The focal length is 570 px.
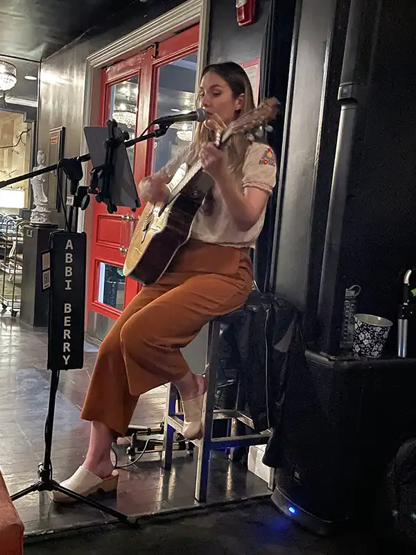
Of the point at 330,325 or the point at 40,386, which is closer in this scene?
the point at 330,325

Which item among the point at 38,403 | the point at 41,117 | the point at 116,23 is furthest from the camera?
the point at 41,117

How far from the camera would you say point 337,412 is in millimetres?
1840

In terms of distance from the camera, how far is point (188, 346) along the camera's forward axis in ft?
9.59

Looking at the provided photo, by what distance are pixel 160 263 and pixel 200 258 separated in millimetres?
137

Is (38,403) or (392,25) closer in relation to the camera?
(392,25)

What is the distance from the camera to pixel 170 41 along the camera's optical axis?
139 inches

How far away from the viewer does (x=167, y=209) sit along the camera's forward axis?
184cm

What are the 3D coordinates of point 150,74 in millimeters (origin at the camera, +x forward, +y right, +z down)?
(3785, -386, -1352)

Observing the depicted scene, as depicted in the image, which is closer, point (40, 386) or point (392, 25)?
point (392, 25)

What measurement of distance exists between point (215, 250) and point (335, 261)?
40cm

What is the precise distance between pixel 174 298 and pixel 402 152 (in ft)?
3.03

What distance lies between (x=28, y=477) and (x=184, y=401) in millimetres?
673

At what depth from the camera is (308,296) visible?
201cm

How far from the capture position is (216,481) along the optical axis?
223 cm

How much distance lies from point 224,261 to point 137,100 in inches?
95.5

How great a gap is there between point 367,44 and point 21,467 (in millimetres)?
1960

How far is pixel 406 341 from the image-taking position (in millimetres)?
1966

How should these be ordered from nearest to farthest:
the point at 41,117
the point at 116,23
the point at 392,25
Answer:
the point at 392,25
the point at 116,23
the point at 41,117

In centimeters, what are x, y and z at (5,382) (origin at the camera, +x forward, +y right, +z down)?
(324, -115, 60)

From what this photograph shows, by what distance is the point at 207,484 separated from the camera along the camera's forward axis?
2111mm

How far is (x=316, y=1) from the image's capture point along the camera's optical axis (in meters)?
2.04

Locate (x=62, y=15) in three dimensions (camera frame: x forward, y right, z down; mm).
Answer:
(4148, -1061, -1912)
